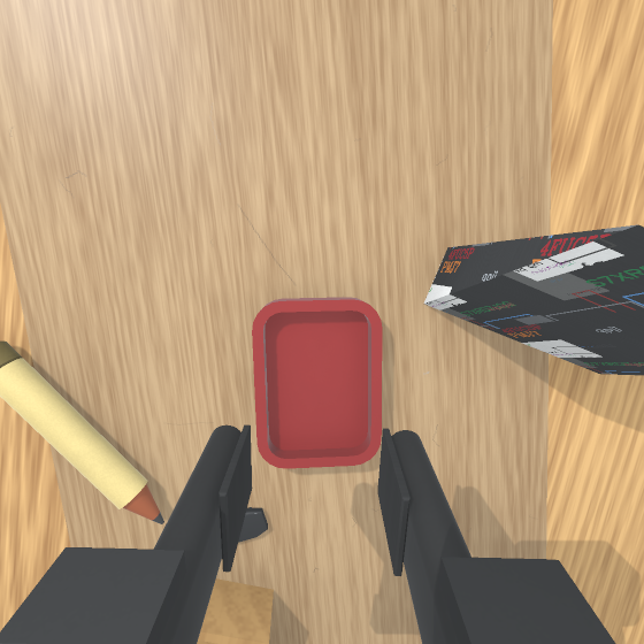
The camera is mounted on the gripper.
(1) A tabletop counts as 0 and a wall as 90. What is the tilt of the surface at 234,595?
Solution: 90 deg
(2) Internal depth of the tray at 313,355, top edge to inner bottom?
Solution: 0.8 centimetres
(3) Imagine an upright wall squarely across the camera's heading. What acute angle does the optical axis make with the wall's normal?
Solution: 81 deg
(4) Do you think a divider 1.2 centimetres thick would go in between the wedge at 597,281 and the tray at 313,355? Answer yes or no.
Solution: yes
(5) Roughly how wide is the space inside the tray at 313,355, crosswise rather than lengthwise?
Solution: 4.7 centimetres
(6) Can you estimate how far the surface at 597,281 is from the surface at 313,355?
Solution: 10.9 centimetres
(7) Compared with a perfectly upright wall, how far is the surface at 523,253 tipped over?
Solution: 0 deg
